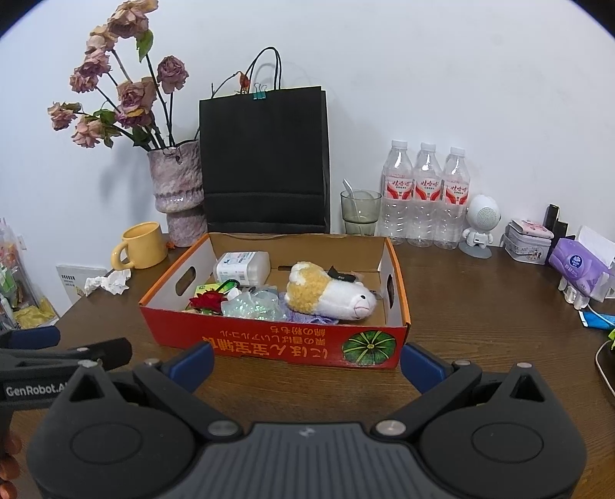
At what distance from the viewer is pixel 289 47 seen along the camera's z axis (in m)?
0.456

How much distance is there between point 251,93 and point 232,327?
16.61 inches

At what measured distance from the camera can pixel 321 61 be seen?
1.534 feet

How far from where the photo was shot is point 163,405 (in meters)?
0.062

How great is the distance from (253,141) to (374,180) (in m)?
0.275

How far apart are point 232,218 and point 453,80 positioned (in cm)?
55.8

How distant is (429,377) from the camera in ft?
0.321

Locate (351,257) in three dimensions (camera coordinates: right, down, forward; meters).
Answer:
(0.076, -0.034, 0.495)

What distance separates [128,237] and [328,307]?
48.7cm

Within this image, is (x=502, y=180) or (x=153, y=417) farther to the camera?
(x=502, y=180)

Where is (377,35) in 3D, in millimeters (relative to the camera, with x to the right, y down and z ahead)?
(140, -491, 414)

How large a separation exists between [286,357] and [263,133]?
392mm

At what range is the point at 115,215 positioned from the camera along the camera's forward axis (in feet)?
2.460

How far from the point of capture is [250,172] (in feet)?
1.691

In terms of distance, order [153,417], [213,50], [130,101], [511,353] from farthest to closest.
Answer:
[213,50] → [130,101] → [511,353] → [153,417]

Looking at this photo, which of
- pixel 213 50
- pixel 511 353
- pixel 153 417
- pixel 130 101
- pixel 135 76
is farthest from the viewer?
pixel 135 76

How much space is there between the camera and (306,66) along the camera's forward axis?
0.478 m

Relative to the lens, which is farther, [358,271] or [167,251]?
[167,251]

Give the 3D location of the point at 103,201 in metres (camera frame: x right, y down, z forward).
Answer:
(-0.661, -0.244, 0.730)

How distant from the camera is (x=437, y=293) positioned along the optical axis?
449 mm

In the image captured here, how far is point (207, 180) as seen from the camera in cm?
53.4

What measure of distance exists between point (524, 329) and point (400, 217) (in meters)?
0.339

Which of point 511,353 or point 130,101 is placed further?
point 130,101
